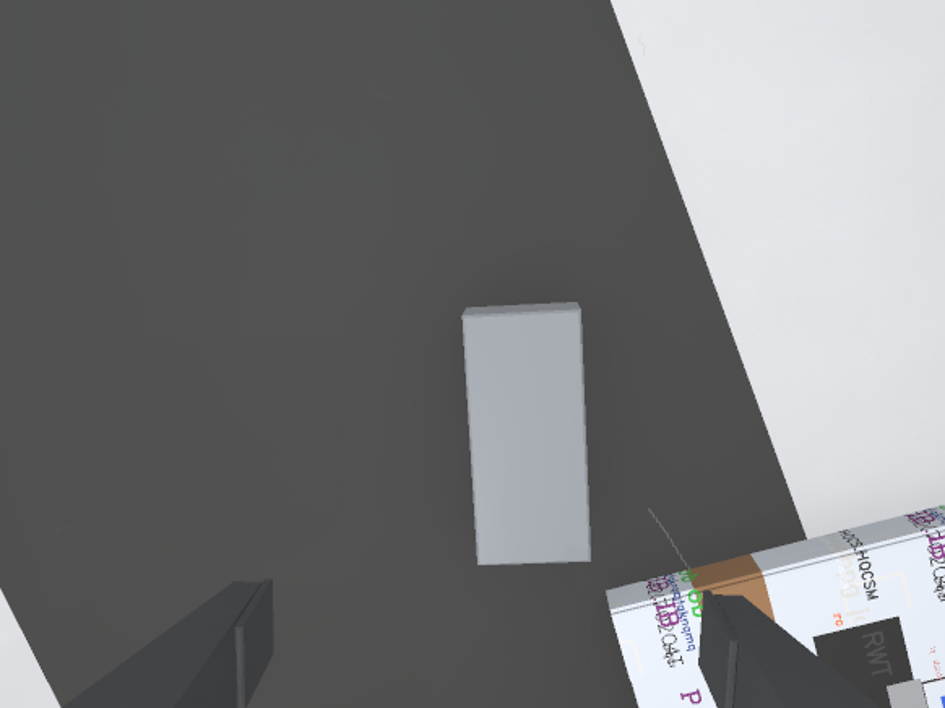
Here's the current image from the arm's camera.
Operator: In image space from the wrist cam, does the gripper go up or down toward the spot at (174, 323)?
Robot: up
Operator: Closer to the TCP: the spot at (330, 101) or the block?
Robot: block
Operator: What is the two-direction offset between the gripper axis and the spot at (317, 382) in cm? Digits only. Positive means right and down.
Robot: -4.6, -1.8
